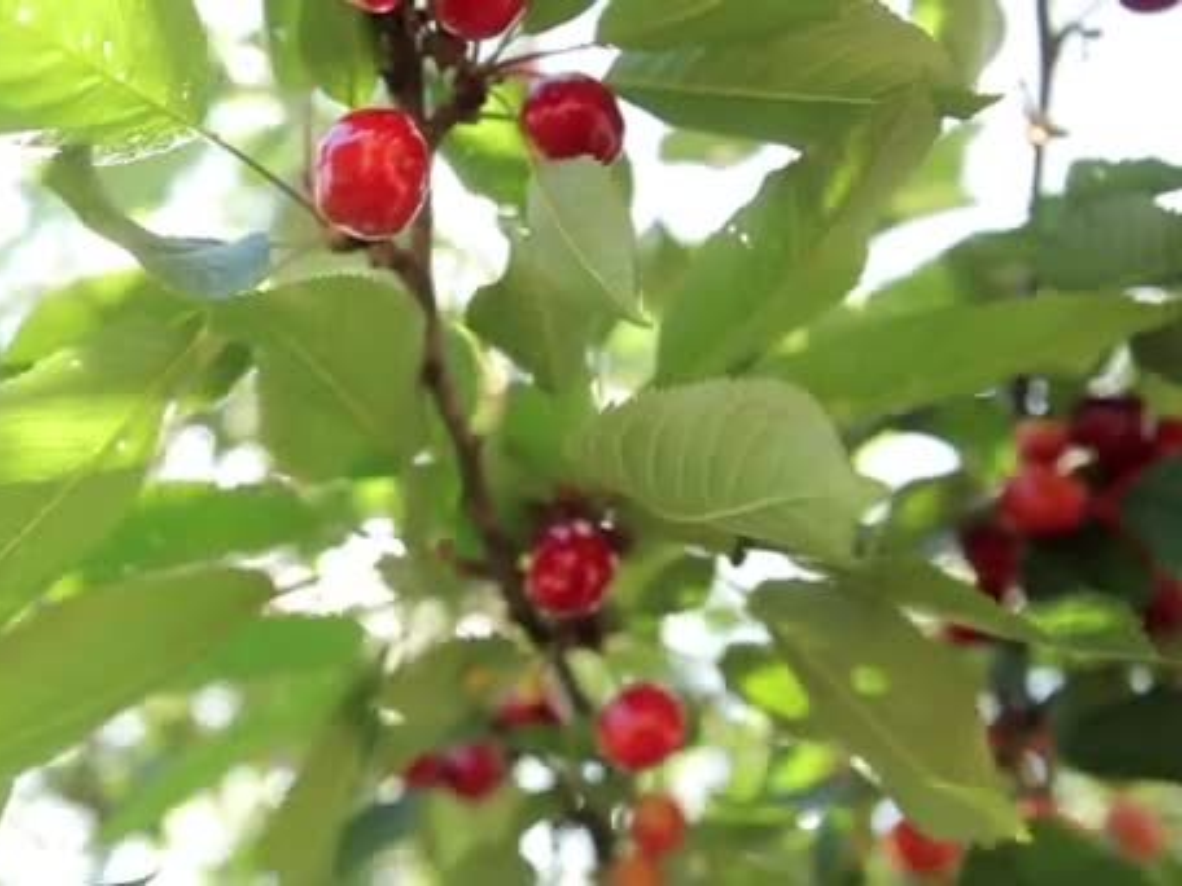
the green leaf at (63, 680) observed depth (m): 0.576
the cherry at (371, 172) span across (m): 0.017
